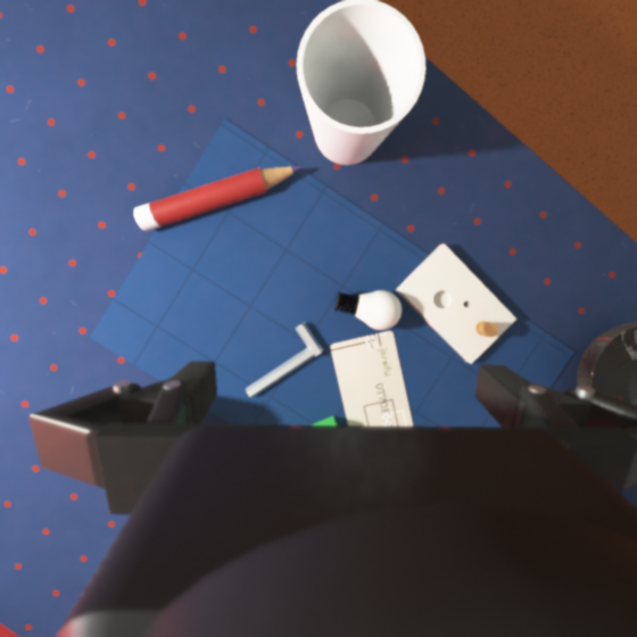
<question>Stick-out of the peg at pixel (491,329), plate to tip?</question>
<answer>13 mm.</answer>
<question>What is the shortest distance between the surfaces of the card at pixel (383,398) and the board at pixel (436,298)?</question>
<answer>27 mm.</answer>
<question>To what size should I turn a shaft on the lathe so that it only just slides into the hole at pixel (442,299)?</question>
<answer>15 mm.</answer>
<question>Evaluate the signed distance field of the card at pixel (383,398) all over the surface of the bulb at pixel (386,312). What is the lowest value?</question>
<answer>9 mm.</answer>
